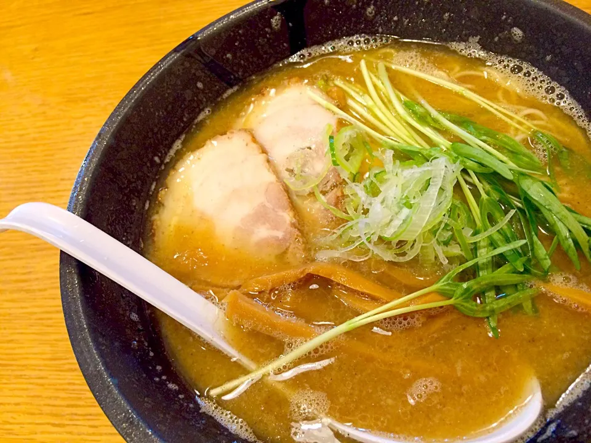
the chashu pork slice at pixel column 227, row 213 broader than 70 mm
(A) Yes (B) No
Answer:
B
Estimate the camera's range to the green leaf at pixel column 499, row 143.
(A) 287 mm (B) 202 mm
Answer:
B
